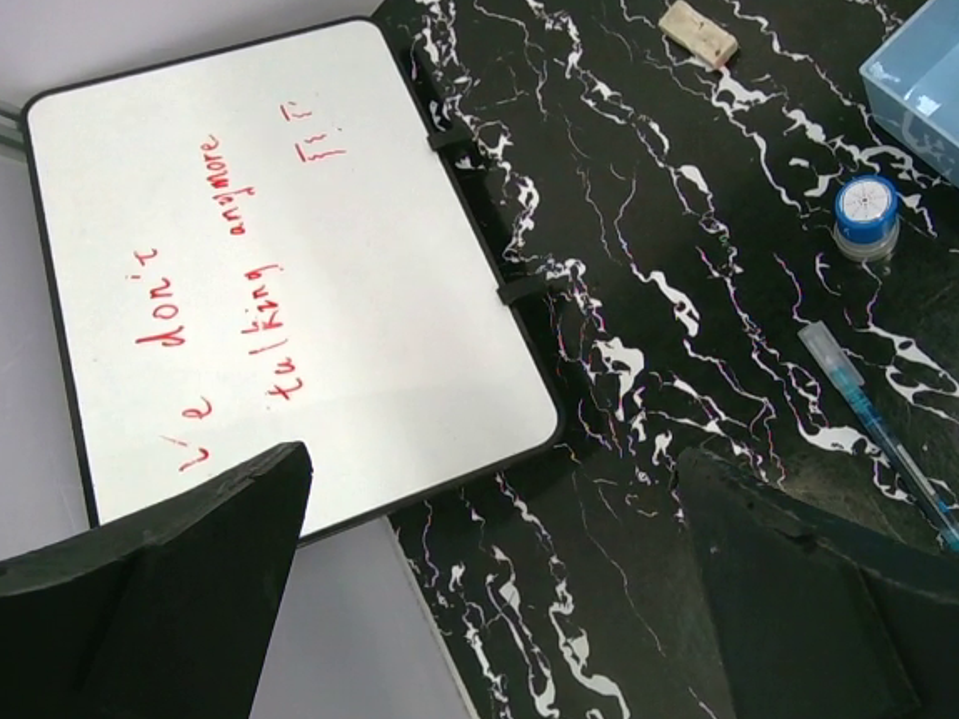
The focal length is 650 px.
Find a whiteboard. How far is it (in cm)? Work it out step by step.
Pixel: (274, 276)
Edges: (64, 341), (479, 241)
Size in pixels = √((479 − 64)² + (341 − 241)²) = 427 px
Actual size ≈ 29.1 cm
Depth = focal length × actual size / size in pixels = 650 × 29.1 / 427 = 44.3 cm
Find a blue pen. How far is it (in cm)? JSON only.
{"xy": [838, 367], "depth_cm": 37.2}
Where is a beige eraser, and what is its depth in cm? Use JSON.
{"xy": [692, 30], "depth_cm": 42.8}
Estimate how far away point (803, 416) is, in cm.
38.6
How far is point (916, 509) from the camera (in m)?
0.353
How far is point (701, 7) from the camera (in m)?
0.439
